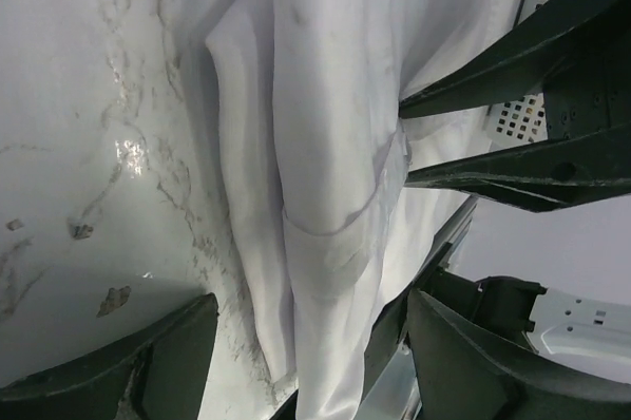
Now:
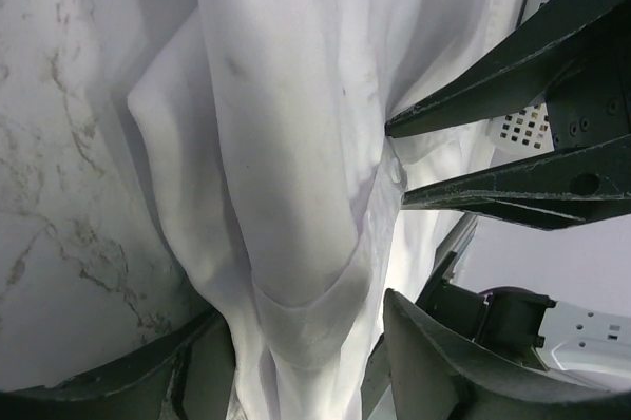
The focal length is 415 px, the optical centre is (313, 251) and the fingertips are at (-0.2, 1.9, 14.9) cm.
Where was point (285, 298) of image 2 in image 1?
[313, 227]
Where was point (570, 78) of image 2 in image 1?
[563, 71]
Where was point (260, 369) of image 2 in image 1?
[279, 311]
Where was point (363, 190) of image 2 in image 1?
[380, 153]
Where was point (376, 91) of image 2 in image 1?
[392, 65]
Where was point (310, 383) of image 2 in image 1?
[327, 312]
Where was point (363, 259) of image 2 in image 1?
[378, 207]
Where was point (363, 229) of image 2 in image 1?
[380, 182]
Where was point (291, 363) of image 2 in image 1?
[311, 292]
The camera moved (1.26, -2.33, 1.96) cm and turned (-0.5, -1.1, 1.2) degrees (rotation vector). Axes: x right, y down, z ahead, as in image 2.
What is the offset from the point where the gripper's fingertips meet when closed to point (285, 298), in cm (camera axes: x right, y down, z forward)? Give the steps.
Match in image 1: (313, 227)
Lens distortion: small
With the camera's turn undone = (313, 227) rotated by (0.5, 1.1, -1.2) degrees = (320, 223)
Parallax in y = 223 − 298 = -75 px
Pixels from centre = 223 − 251 = -28 px
Depth = (focal length × move down − pixels from centre × move ahead) ÷ parallax = (415 × (-2.33) − (-28) × 1.96) ÷ (-75) = (-966.95 − (-54.88)) ÷ (-75) = -912.07 ÷ (-75) = 12.2 cm
Right of the camera = (x − centre x) × depth ÷ focal length = (285 − 313) × 12.2 ÷ 415 = -0.8 cm
Down from the camera = (y − centre y) × depth ÷ focal length = (298 − 251) × 12.2 ÷ 415 = 1.4 cm
Offset = (right, down, depth) − fingertips = (-0.8, 1.4, 12.2) − (-0.2, 1.9, 14.9) = (-0.6, -0.5, -2.7) cm
Between the fingers? no
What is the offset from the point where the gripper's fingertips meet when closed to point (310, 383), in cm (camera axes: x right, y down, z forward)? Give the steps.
Match in image 1: (327, 312)
Lens distortion: small
With the camera's turn undone = (327, 312) rotated by (0.5, 1.1, -1.2) degrees = (336, 308)
Parallax in y = 308 − 383 = -75 px
Pixels from centre = 308 − 251 = 57 px
Depth = (focal length × move down − pixels from centre × move ahead) ÷ parallax = (415 × (-2.33) − 57 × 1.96) ÷ (-75) = (-966.95 − 111.72) ÷ (-75) = -1078.67 ÷ (-75) = 14.4 cm
Right of the camera = (x − centre x) × depth ÷ focal length = (310 − 313) × 14.4 ÷ 415 = -0.1 cm
Down from the camera = (y − centre y) × depth ÷ focal length = (383 − 251) × 14.4 ÷ 415 = 4.6 cm
Offset = (right, down, depth) − fingertips = (-0.1, 4.6, 14.4) − (-0.2, 1.9, 14.9) = (0.1, 2.7, -0.5) cm
Between the fingers? maybe
